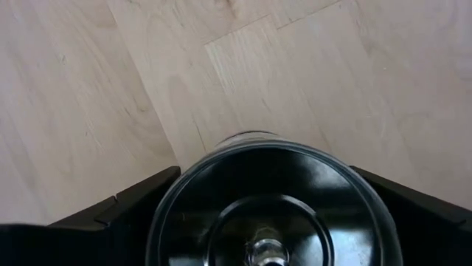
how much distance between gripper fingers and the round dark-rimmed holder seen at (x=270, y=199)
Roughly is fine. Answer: About 37 mm from the round dark-rimmed holder seen at (x=270, y=199).
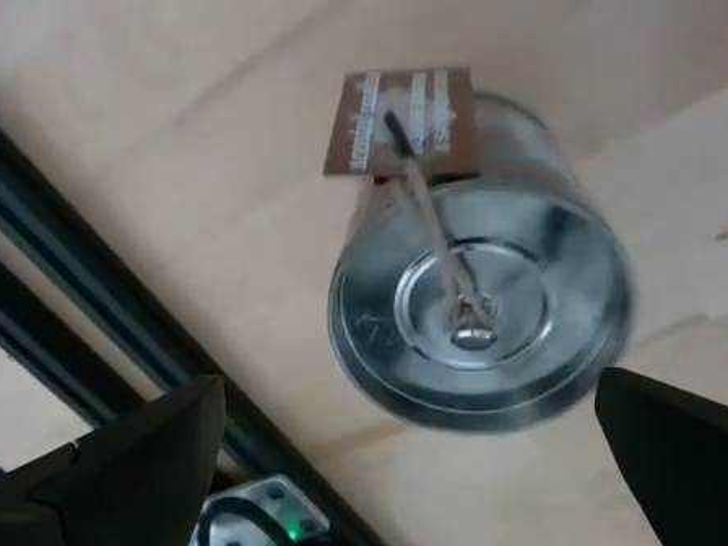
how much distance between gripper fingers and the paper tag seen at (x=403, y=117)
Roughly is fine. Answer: About 65 mm from the paper tag seen at (x=403, y=117).
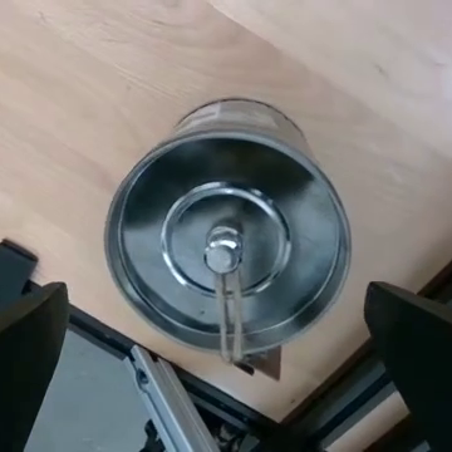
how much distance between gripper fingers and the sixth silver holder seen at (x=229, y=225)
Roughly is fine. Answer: About 22 mm from the sixth silver holder seen at (x=229, y=225).
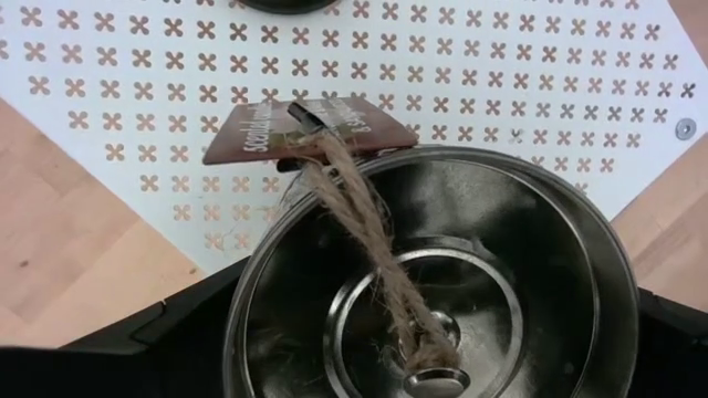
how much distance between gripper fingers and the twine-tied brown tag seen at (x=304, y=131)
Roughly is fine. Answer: About 50 mm from the twine-tied brown tag seen at (x=304, y=131).
